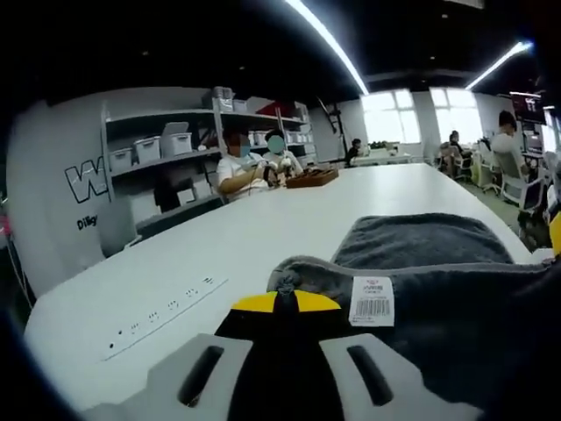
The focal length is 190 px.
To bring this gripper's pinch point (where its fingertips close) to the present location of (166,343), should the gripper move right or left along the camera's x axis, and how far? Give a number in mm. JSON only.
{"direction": "left", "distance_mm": 147}

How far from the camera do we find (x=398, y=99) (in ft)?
13.259

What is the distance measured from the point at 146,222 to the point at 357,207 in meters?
1.798

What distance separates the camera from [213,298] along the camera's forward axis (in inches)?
9.80

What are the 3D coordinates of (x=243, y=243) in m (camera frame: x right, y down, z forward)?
(-0.100, 0.081, 0.446)

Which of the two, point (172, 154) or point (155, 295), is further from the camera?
point (172, 154)

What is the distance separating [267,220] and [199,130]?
8.661ft

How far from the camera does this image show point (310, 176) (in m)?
1.139

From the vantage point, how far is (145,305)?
227 mm

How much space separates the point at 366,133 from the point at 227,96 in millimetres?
4328

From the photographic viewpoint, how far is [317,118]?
207.71 inches

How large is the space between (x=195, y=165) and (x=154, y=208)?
1065 millimetres

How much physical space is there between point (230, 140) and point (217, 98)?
1.230 m

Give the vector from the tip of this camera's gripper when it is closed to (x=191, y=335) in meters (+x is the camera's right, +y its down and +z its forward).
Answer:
(-0.114, 0.108, 0.050)

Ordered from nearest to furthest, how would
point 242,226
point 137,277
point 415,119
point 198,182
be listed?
point 137,277 → point 242,226 → point 198,182 → point 415,119

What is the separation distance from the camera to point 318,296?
0.319ft

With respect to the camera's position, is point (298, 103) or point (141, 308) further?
point (298, 103)

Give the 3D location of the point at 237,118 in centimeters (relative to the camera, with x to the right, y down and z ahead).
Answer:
(-72.5, -144.4, 261.9)

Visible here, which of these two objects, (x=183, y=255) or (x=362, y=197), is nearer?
(x=183, y=255)

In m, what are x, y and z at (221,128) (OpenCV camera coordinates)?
(-0.811, -1.060, 2.146)

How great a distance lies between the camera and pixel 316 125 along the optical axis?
5365 mm

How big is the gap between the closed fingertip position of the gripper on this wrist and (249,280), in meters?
0.186

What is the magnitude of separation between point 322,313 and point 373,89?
622.7cm

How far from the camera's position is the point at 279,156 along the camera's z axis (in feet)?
6.841

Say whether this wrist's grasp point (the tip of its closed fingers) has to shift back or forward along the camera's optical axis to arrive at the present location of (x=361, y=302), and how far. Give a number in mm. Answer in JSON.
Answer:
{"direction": "back", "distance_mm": 20}

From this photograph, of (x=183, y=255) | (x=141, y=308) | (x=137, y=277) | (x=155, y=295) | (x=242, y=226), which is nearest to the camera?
(x=141, y=308)

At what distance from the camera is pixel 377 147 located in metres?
3.296
